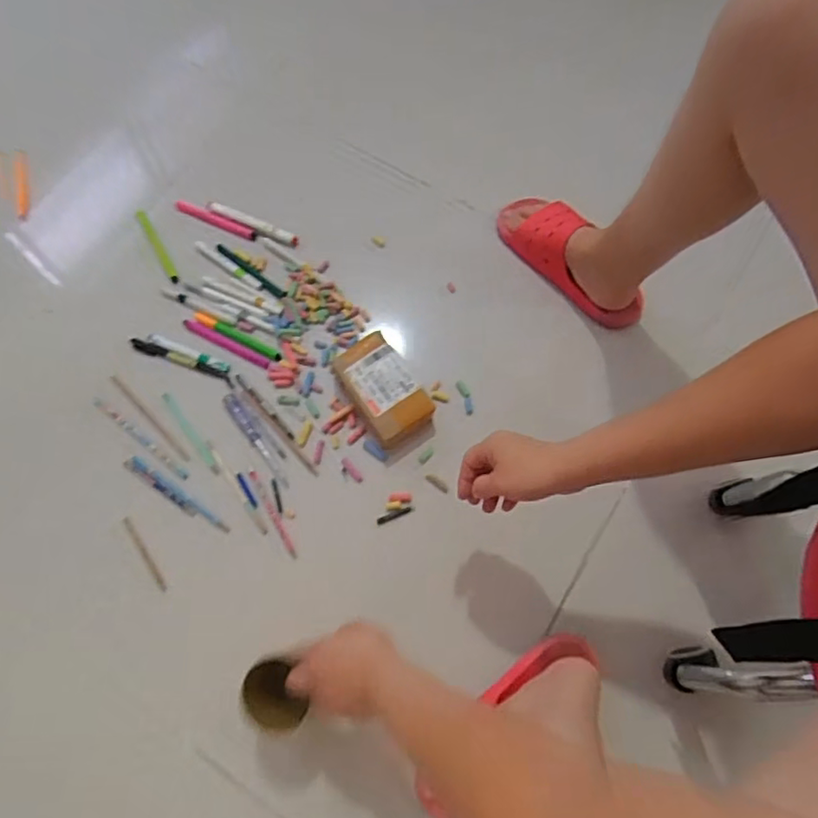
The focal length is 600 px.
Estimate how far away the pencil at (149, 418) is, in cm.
83.2
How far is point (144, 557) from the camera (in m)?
0.768
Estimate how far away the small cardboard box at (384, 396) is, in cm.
81.2
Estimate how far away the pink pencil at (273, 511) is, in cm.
79.0
